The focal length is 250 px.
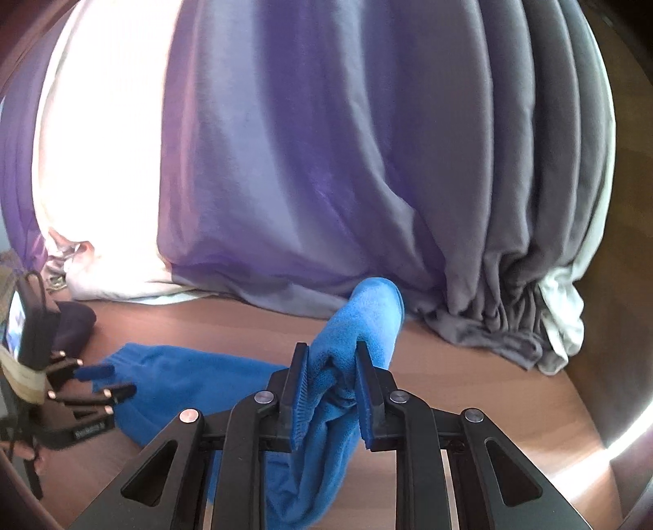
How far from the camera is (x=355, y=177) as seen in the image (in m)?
0.309

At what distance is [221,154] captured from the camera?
0.262m

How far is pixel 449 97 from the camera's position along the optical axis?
20.3 cm

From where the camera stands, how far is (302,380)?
9.0 centimetres

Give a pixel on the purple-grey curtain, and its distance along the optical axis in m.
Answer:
(326, 163), 0.337 m

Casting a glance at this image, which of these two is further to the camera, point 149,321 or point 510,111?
point 149,321

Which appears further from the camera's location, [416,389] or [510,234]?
[416,389]

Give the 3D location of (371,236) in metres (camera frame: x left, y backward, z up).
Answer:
(-0.061, -0.374, 0.066)

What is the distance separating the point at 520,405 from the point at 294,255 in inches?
16.60

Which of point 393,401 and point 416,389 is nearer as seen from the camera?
point 393,401

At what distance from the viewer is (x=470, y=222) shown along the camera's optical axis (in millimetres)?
260

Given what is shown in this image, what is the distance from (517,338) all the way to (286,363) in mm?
380

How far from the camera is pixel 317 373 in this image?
0.363ft

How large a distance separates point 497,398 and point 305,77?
517mm

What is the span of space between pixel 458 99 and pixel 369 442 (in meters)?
0.306

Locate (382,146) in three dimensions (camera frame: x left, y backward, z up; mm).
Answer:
(-64, -282, 168)

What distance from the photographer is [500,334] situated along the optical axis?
35.6 cm

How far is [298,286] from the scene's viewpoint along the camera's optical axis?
423mm
